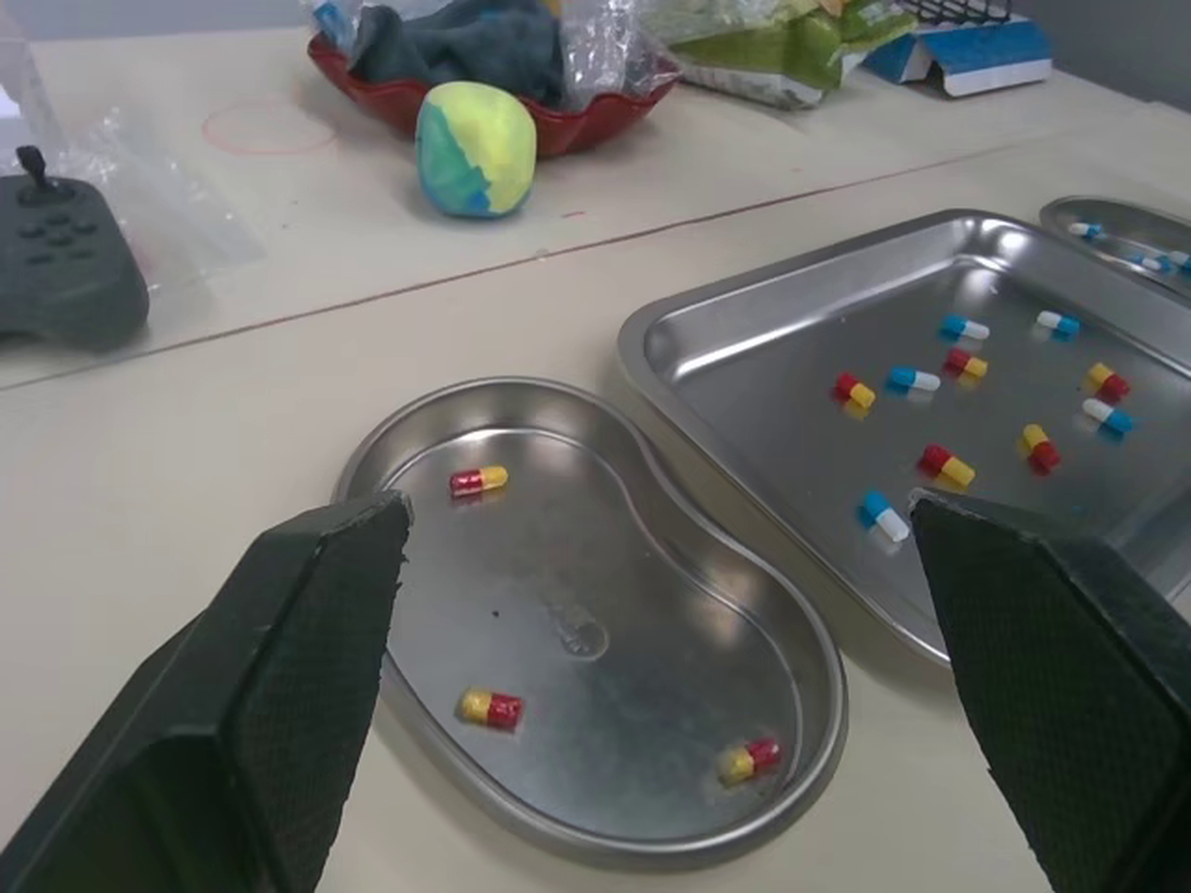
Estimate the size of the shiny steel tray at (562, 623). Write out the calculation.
Physical size ≈ 16.9 cm
Endpoints: (373, 434), (773, 834)
Apparent size = √((773 − 373)² + (834 − 434)²) = 566 px
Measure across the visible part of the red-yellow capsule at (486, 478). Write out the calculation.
Physical size ≈ 2.0 cm
Endpoints: (451, 487), (507, 473)
Apparent size = √((507 − 451)² + (487 − 473)²) = 58 px
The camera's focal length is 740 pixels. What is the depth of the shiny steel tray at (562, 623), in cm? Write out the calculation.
Distance = focal length × physical size / apparent size = 740 × 16.9 / 566 = 22.1 cm
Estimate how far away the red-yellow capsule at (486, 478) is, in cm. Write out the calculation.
Distance = focal length × physical size / apparent size = 740 × 2.0 / 58 = 25.5 cm
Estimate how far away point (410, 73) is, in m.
0.409
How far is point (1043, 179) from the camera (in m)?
0.541
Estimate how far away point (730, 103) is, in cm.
58.5
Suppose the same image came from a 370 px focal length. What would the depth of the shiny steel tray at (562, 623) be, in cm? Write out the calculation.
Distance = focal length × physical size / apparent size = 370 × 16.9 / 566 = 11.0 cm
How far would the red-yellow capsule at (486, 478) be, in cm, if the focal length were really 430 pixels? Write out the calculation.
Distance = focal length × physical size / apparent size = 430 × 2.0 / 58 = 14.8 cm
